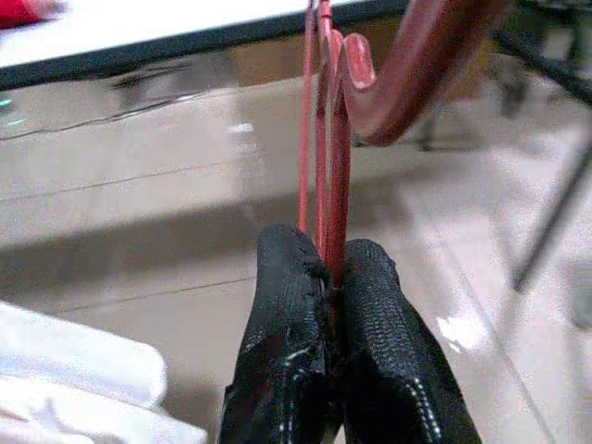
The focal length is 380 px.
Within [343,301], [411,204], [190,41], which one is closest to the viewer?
[343,301]

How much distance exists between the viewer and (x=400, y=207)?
105.0cm

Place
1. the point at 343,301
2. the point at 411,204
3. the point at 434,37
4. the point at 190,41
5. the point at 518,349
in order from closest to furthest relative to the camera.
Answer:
the point at 434,37, the point at 343,301, the point at 190,41, the point at 518,349, the point at 411,204

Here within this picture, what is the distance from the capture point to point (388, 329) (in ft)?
0.201

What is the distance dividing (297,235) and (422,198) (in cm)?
104.0

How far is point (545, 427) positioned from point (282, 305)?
0.836 m

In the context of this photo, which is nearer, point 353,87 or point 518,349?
point 353,87

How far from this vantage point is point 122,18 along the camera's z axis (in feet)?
1.246

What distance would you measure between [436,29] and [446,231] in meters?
1.002

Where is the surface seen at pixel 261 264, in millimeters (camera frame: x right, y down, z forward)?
(-8, 10, 78)

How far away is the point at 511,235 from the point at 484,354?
332 millimetres

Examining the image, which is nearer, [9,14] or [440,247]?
[9,14]

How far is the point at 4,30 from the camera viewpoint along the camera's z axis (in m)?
0.404

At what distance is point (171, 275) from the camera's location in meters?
0.995

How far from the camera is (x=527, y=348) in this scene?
76.3 centimetres

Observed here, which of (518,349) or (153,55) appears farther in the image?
(518,349)

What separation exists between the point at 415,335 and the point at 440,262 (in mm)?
923

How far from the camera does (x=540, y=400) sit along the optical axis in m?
0.700

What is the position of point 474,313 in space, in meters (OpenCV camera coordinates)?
(0.391, 0.210, 0.826)

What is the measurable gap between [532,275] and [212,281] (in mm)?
762

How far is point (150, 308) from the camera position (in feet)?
3.062

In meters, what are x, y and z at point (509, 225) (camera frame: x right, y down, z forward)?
(0.543, 0.018, 0.961)

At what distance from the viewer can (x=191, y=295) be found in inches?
37.14
